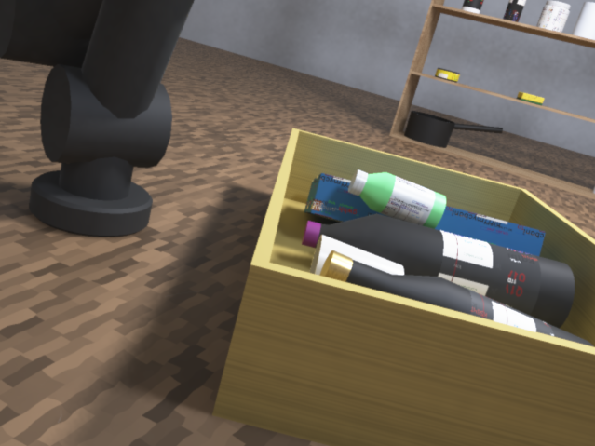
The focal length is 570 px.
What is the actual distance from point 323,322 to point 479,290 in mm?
332

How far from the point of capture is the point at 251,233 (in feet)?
2.545

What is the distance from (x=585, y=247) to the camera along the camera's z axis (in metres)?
0.717

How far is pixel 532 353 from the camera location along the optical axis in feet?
1.255

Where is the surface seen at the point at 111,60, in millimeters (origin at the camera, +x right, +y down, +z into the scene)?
(-188, -163, 566)

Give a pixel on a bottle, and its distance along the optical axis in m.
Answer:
(398, 198), 0.690 m

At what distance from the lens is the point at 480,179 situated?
0.945m

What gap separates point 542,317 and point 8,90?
1.124 metres

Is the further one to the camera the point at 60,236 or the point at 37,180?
the point at 37,180

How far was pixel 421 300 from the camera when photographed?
458 millimetres

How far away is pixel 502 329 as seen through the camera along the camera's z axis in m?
0.380

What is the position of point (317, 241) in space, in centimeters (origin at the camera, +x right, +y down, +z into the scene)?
(2.3, 2.2, 67.5)

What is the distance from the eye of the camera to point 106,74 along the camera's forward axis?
0.575m

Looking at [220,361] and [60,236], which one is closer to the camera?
[220,361]

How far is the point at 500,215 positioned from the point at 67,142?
693 millimetres

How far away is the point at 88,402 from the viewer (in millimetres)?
386

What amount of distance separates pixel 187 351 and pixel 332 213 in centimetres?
32.6
